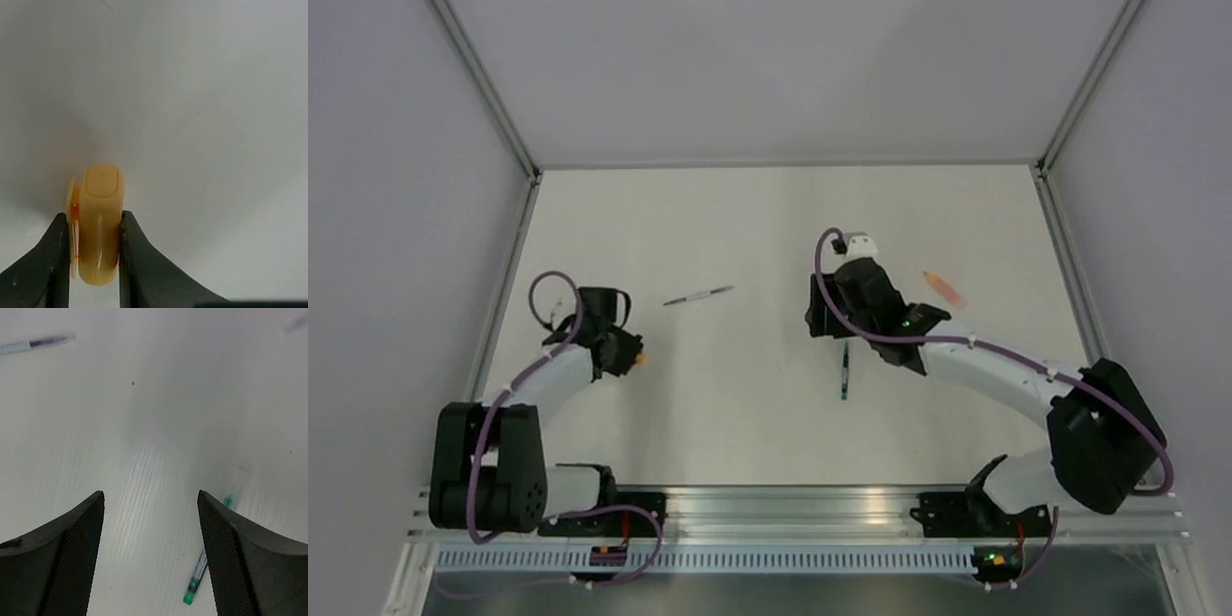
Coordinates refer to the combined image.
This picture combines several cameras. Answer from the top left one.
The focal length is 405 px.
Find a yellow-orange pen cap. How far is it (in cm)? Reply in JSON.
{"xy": [99, 221], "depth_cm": 12.3}
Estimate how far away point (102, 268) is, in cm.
13.4
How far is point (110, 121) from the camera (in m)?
0.144
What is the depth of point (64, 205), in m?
0.153
